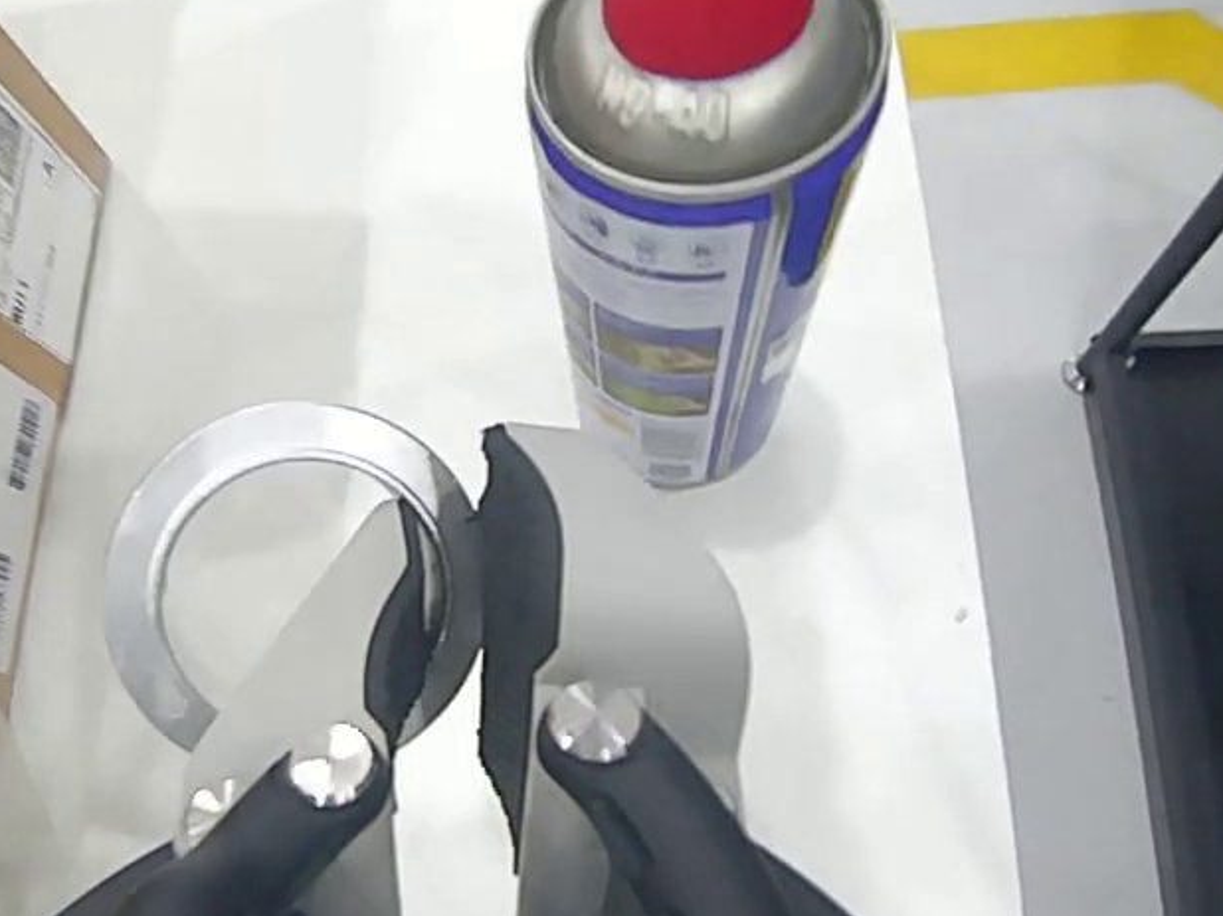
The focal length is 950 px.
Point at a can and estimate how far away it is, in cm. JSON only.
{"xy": [705, 64], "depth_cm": 14.2}
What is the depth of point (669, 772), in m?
0.083
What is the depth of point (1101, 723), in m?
0.750
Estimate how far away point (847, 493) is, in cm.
28.8
